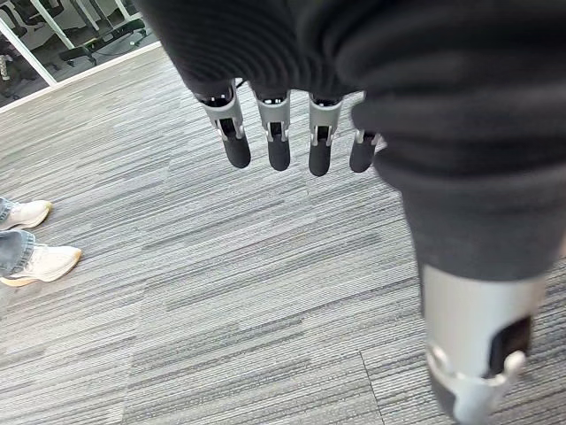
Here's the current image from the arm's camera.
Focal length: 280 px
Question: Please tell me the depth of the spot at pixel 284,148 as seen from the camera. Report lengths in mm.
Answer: 176

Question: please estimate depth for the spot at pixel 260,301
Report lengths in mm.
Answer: 527

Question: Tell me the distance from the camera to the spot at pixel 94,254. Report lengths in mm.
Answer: 760

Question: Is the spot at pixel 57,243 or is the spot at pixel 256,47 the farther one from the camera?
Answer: spot at pixel 57,243

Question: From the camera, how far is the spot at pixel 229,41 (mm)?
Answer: 70

